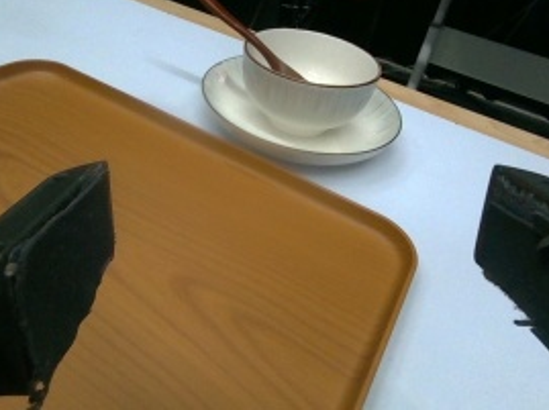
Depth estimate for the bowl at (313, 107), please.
0.334 metres
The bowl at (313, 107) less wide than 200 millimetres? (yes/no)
Yes
